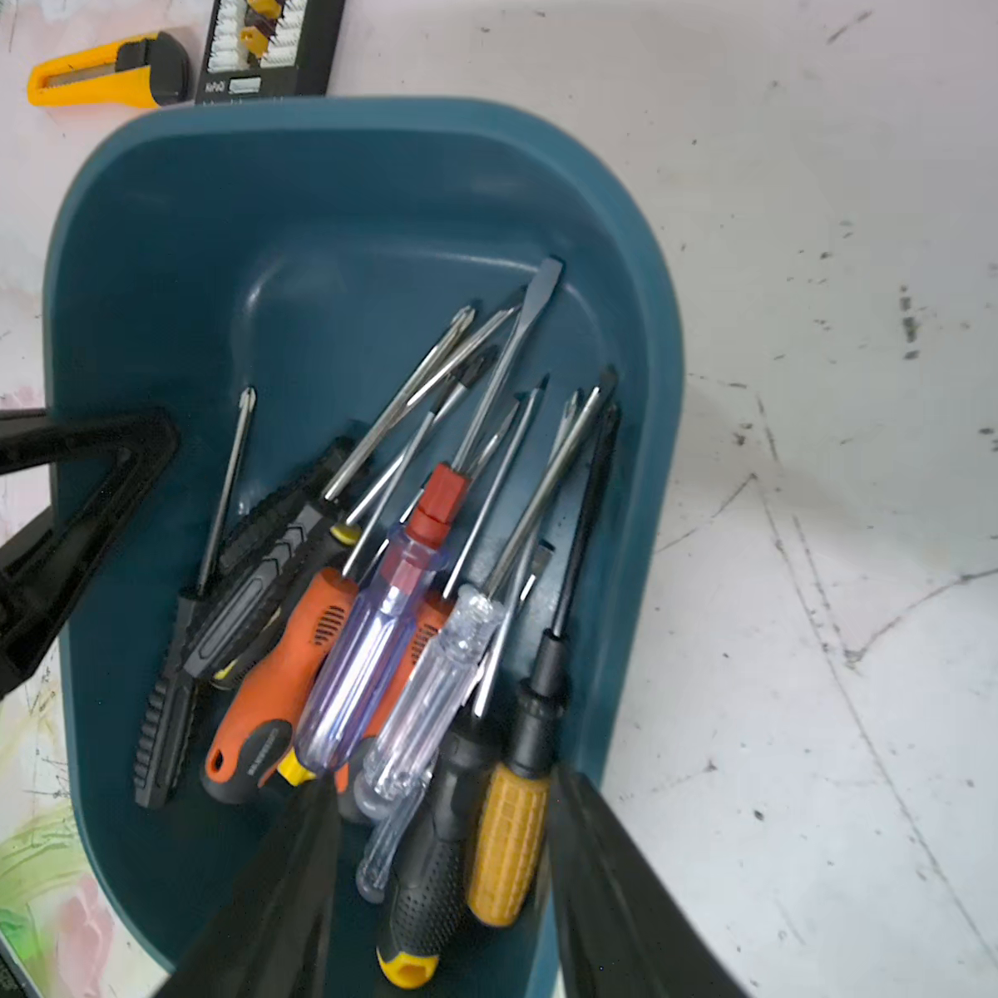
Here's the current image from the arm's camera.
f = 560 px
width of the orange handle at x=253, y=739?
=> 2.1 cm
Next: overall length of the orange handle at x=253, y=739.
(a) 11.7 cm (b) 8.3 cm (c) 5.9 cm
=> b
